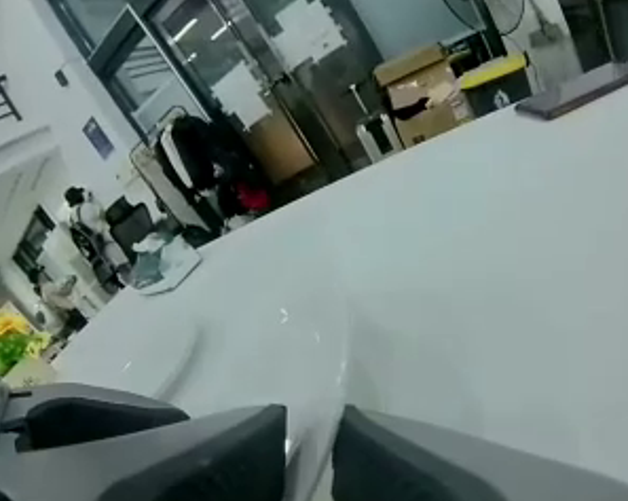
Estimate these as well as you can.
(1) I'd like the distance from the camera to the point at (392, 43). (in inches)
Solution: 90.6 in.
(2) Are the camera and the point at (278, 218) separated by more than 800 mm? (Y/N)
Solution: N.
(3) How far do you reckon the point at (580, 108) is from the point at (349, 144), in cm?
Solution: 278.1 cm.
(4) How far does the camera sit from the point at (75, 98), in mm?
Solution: 2876 mm.
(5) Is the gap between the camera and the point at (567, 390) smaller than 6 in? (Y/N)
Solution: Y.
